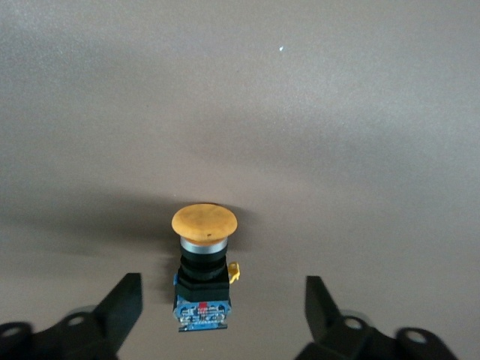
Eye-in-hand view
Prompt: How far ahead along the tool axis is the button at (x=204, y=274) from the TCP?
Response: 1.1 centimetres

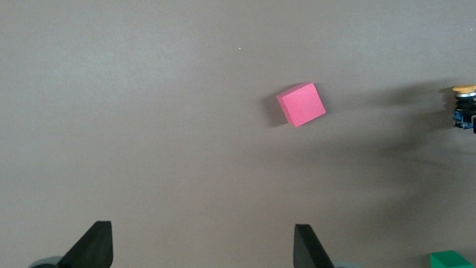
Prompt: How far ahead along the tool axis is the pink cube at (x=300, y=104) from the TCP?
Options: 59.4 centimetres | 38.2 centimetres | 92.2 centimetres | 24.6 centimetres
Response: 38.2 centimetres

